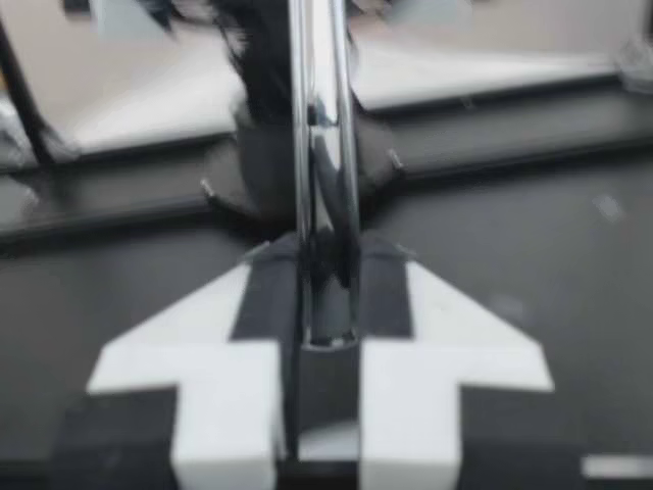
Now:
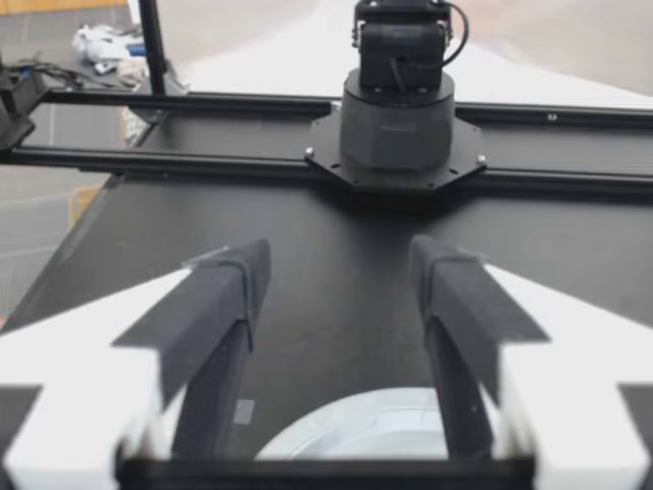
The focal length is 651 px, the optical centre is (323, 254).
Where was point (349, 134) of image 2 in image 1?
[246, 159]
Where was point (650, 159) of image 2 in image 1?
[574, 121]
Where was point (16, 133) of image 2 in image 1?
out of view
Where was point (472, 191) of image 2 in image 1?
[393, 193]
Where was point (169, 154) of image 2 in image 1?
[56, 220]
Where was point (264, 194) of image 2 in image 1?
[167, 243]
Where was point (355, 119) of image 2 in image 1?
[248, 143]
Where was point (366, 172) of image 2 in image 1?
[272, 196]
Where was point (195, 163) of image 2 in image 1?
[86, 225]
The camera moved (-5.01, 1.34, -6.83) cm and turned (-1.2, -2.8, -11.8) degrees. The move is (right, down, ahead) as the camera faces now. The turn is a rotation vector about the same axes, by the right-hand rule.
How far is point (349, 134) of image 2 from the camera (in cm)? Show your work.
Match in image 1: (246, 159)
Lens distortion: small
With the camera's turn undone = (246, 159) rotated by (1.2, 2.8, 11.8) degrees = (300, 135)
Parallax in x = 300 - 349 = -49 px
Pixels from centre = 300 - 323 = -23 px
Depth = (focal length * move right - pixels from centre * move ahead) / parallax = (651 * (-5.01) - (-23) * (-6.83)) / (-49) = (-3261.51 - 157.09) / (-49) = -3418.6 / (-49) = 69.8 cm
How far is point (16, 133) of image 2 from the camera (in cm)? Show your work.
Match in image 1: out of view, so can't triangulate
Estimated depth: about 77.9 cm
